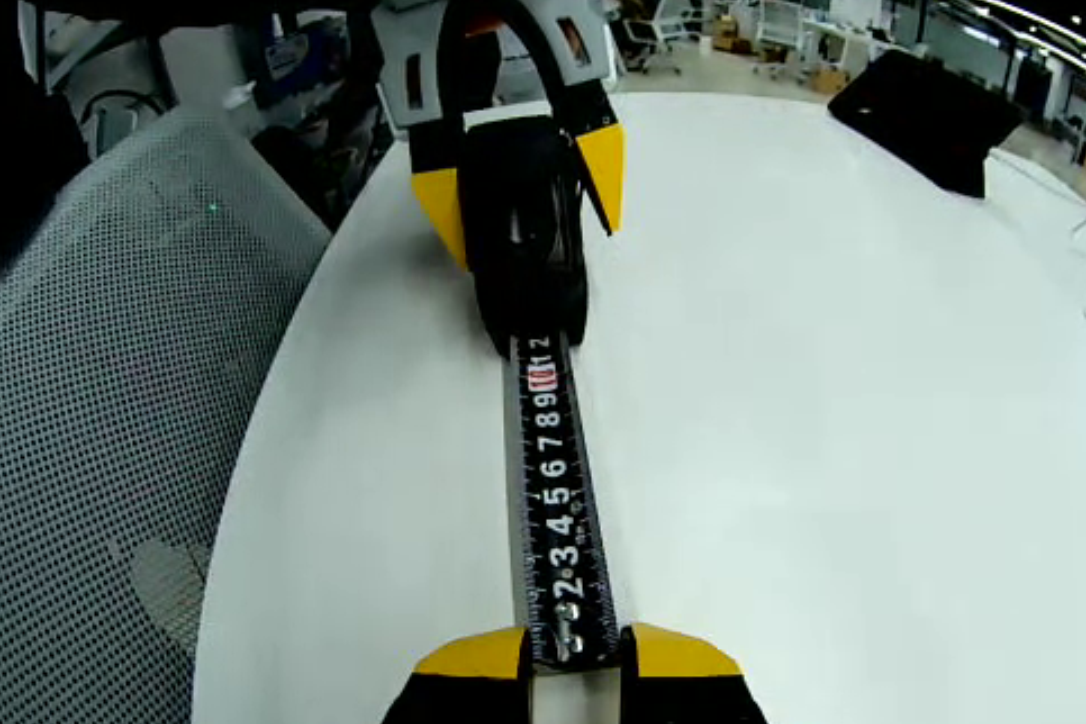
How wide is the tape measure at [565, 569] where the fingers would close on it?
0.9 in
